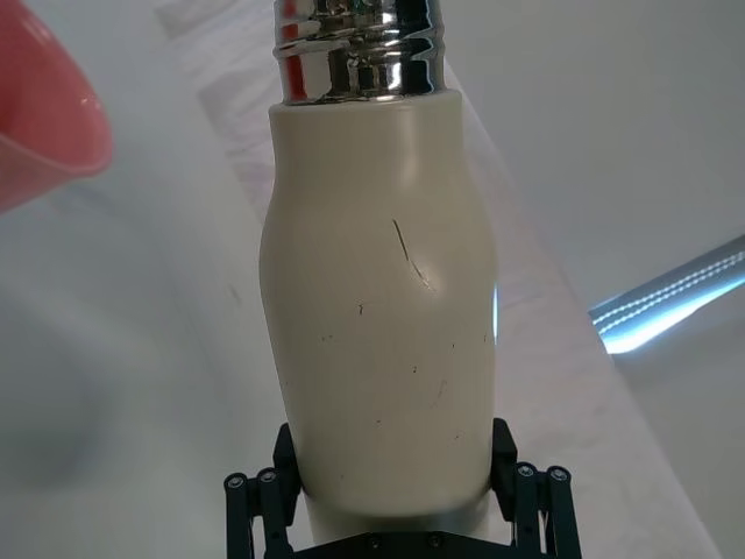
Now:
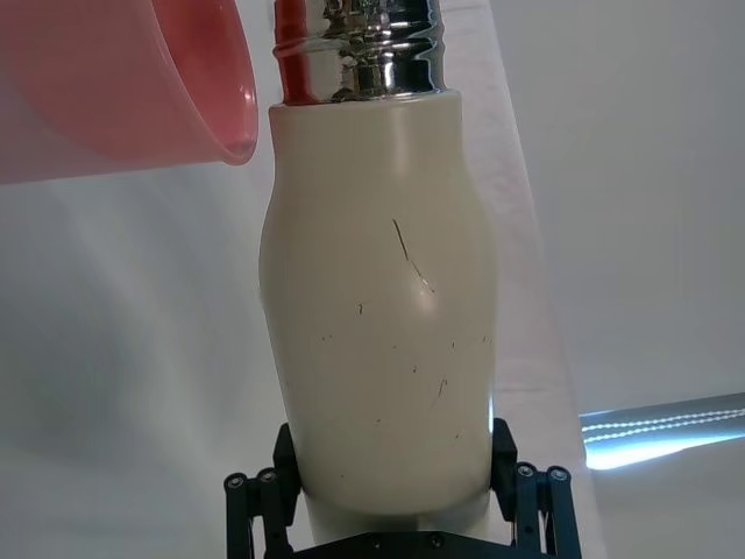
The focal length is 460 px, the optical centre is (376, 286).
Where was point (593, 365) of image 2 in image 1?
[588, 256]
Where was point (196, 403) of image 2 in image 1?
[185, 408]
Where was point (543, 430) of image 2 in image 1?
[551, 332]
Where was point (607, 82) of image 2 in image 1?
out of view
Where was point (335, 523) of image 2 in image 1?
on the gripper
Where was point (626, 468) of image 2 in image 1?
[650, 343]
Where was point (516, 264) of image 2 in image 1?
[477, 184]
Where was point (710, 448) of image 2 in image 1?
[726, 298]
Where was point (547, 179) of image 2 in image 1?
[487, 91]
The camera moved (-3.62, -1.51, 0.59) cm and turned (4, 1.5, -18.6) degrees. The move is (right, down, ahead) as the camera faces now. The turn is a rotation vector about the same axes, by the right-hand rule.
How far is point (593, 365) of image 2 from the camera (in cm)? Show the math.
Same point in image 1: (588, 256)
Lens distortion: small
Corrected for the turn = (588, 256) rotated by (-4, -1.5, 18.6) degrees = (568, 354)
Parallax in x = 568 - 593 = -25 px
Pixels from centre = 568 - 376 = 192 px
Depth = (focal length * move right - pixels from centre * move ahead) / parallax = (460 * (-3.62) - 192 * 0.59) / (-25) = (-1665.2 - 113.28) / (-25) = -1778.48 / (-25) = 71.1 cm
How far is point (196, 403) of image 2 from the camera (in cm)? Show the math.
Same point in image 1: (185, 408)
Lens distortion: small
Corrected for the turn = (185, 408) rotated by (-4, -1.5, 18.6) degrees = (132, 372)
Parallax in x = 132 - 196 = -64 px
Pixels from centre = 132 - 376 = -244 px
Depth = (focal length * move right - pixels from centre * move ahead) / parallax = (460 * (-3.62) - (-244) * 0.59) / (-64) = (-1665.2 - (-143.96)) / (-64) = -1521.24 / (-64) = 23.8 cm
